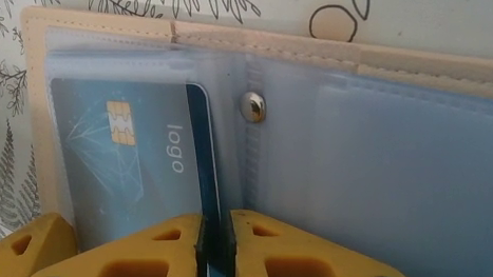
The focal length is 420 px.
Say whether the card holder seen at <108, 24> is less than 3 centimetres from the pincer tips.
no
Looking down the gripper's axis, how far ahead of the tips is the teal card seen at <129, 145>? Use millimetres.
16 millimetres
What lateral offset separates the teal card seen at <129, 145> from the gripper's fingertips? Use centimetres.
2.1 centimetres left
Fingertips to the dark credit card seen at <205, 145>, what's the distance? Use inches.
0.8 inches
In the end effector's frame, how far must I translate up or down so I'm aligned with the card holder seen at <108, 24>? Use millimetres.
37 millimetres up
